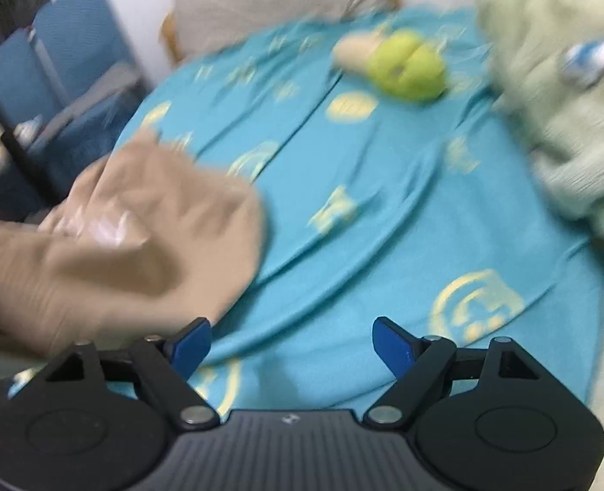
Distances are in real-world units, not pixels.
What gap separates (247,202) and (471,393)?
0.237 metres

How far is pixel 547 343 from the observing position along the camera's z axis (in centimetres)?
17.0

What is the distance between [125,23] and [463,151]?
127.9cm

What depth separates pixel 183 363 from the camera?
3.92 inches

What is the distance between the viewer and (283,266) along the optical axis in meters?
0.241

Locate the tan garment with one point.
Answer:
(123,255)

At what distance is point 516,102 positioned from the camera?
0.255 m

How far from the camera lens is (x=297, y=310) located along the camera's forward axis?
21.1 centimetres

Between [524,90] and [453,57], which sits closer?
[524,90]

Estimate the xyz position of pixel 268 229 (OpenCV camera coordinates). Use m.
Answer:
(-0.029, -0.014, 0.271)

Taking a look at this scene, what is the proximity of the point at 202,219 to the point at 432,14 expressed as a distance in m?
0.962

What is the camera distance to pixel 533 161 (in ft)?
0.863

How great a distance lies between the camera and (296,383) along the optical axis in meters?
0.185

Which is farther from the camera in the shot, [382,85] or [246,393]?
[382,85]

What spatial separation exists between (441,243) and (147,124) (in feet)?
1.929

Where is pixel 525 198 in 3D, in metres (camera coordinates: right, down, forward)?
(0.220, -0.046, 0.260)

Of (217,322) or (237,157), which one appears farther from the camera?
(237,157)

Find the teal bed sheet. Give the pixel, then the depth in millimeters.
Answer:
(373,237), 239 millimeters

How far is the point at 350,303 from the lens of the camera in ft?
0.706
